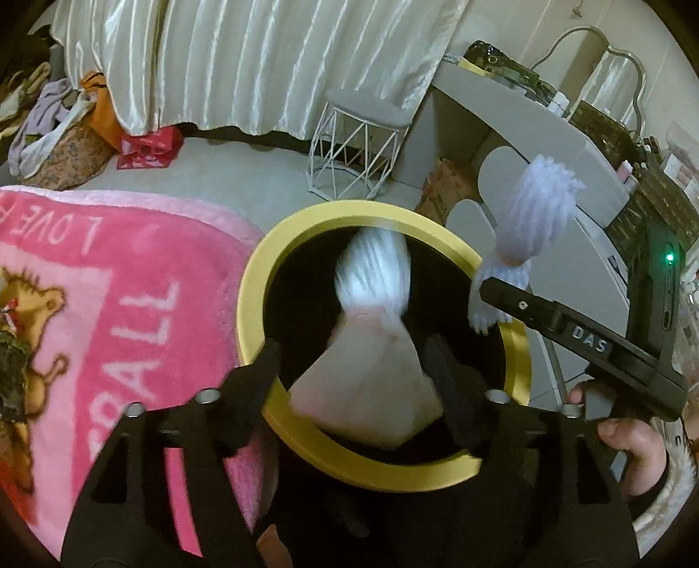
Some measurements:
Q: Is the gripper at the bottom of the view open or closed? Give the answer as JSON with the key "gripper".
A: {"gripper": "open"}
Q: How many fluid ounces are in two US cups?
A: Two US cups hold 16 US fluid ounces.
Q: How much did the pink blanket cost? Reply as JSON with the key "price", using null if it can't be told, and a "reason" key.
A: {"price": null, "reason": "The photo doesn't show what the blanket cost."}
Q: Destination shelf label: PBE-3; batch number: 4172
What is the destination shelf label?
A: Shelf label PBE-3
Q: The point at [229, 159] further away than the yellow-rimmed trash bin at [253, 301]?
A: Yes
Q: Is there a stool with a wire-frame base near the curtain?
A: Yes, a stool with a white wire-frame base stands near the curtain.
